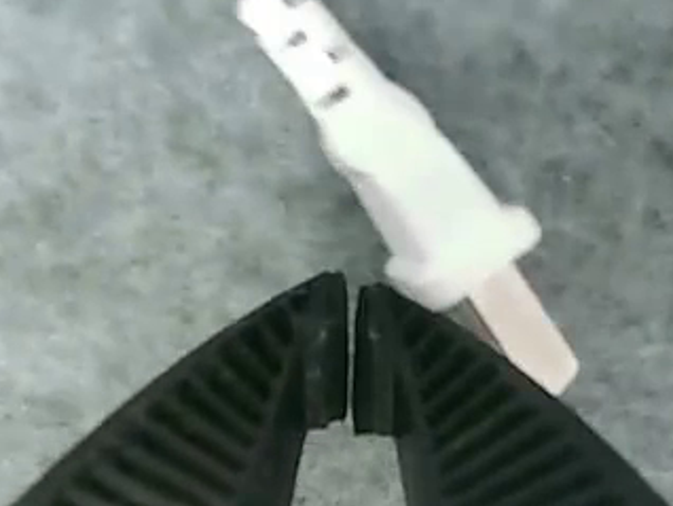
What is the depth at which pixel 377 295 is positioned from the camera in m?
0.12

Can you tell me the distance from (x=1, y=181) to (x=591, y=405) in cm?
8.3

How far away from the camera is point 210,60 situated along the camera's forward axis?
11.2 cm

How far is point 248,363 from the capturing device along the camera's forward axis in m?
0.11

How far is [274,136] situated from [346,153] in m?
0.01

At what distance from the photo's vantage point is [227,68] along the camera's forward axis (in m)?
0.11

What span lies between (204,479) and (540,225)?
51 millimetres

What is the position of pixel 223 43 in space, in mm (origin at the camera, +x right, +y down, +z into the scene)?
(-13, -24, 111)

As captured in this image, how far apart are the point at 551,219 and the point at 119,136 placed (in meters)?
0.05

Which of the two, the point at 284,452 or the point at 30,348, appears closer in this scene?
the point at 284,452

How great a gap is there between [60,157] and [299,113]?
0.100ft

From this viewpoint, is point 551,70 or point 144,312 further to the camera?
point 144,312

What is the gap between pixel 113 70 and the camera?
0.11m

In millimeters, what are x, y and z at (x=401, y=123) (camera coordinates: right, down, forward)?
(7, -15, 107)

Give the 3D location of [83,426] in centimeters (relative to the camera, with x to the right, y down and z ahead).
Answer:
(-3.6, 2.4, 14.4)

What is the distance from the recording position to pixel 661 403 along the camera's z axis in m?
0.13

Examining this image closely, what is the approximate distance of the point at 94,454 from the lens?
9.7 centimetres

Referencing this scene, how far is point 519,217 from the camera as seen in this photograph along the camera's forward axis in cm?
11.2

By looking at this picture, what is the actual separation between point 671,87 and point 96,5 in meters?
0.07

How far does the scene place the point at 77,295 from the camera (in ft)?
0.43

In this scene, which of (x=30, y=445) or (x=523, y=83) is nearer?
(x=523, y=83)
